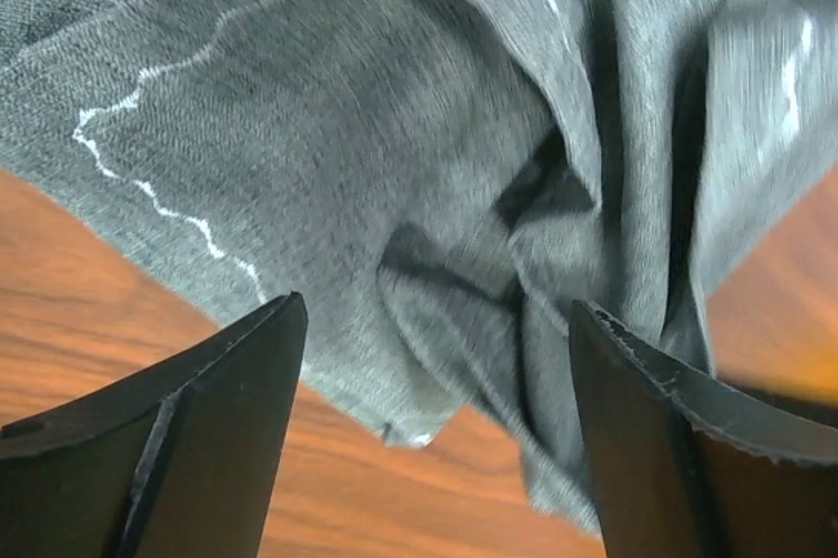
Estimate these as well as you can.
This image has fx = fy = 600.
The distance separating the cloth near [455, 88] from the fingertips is 7 cm.
